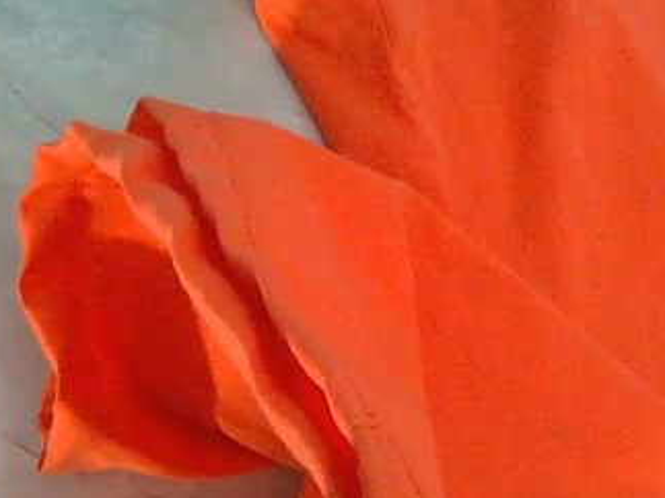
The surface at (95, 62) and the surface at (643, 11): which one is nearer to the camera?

the surface at (95, 62)

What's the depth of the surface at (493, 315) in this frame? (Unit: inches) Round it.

11 inches

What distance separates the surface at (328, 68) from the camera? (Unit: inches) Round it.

13 inches

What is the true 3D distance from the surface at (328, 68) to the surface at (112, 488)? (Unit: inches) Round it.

7 inches

